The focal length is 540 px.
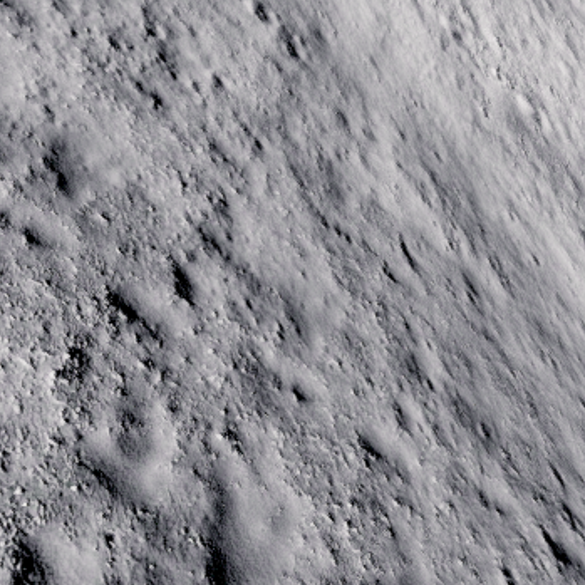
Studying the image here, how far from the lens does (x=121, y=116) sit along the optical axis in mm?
9037

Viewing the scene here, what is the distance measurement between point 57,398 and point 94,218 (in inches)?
110

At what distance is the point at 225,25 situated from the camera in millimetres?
12462

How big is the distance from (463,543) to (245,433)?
3872 mm

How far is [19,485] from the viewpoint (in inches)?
201

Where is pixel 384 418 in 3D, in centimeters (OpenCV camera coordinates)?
(149, 205, 850)

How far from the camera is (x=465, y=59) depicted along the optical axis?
20900mm

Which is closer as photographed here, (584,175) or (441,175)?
(441,175)

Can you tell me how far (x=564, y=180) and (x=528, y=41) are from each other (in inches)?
354

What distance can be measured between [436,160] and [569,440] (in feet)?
27.0

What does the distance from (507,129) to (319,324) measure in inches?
581

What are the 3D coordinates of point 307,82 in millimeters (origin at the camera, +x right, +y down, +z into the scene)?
(371, -5005, 13300)

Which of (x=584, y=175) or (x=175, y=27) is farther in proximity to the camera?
(x=584, y=175)

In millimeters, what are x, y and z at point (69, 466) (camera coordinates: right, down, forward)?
(-2305, 1820, 5457)

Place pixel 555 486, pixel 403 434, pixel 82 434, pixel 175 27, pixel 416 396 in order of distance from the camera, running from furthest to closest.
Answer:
pixel 175 27 > pixel 555 486 > pixel 416 396 > pixel 403 434 > pixel 82 434

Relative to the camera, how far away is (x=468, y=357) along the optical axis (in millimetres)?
10900

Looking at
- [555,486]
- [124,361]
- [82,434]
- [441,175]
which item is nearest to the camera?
[82,434]

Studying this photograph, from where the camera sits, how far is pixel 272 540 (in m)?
6.21

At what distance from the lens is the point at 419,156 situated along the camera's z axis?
584 inches

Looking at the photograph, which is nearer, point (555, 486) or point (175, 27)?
point (555, 486)

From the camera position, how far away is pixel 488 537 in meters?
8.24

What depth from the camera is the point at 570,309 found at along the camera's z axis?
1522cm

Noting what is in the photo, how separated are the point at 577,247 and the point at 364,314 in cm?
1195
